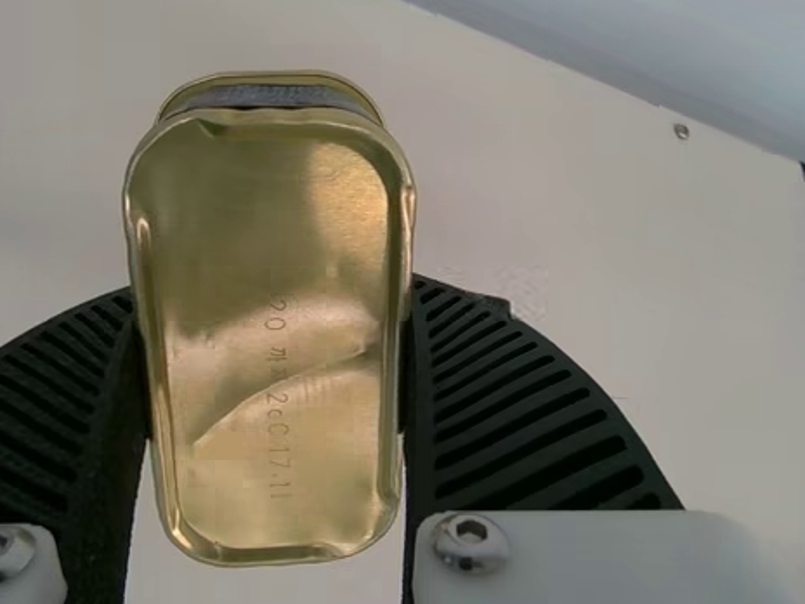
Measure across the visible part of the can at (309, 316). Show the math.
Actual size ~ 4.5 cm
Edges: (138, 323), (407, 313)
Size in pixels = sqrt((407 - 138)**2 + (323 - 313)**2) = 269 px
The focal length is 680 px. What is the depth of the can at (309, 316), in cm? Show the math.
Distance = focal length * actual size / size in pixels = 680 * 4.5 / 269 = 11.4 cm
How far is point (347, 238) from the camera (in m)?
0.111
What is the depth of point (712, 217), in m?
0.526
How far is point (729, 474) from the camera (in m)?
0.447
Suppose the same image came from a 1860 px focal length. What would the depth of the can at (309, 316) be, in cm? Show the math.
Distance = focal length * actual size / size in pixels = 1860 * 4.5 / 269 = 31.1 cm
